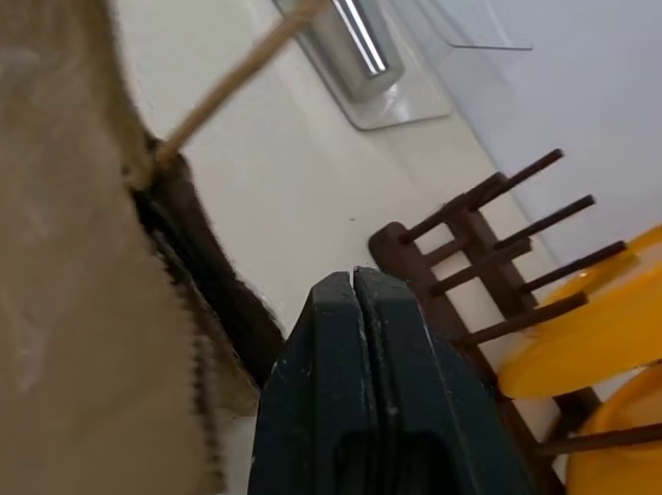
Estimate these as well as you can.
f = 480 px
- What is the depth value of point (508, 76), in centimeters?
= 48.5
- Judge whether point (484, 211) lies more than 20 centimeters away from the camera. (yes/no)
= Yes
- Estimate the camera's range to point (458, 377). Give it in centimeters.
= 6.9
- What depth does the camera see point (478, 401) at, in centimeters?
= 6.6
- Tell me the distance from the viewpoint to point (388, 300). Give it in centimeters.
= 7.8
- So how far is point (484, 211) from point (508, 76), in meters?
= 0.144
